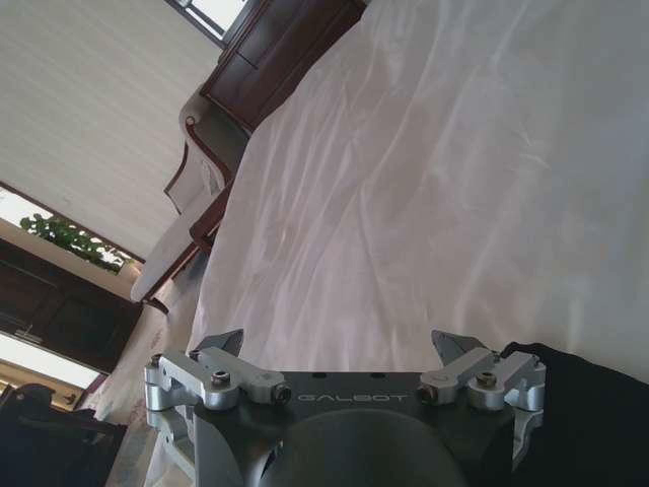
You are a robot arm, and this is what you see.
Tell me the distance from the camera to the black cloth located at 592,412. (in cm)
20 cm.
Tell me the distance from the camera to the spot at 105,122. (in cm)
338 cm.
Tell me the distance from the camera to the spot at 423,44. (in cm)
65 cm.
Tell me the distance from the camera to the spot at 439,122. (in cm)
47 cm.
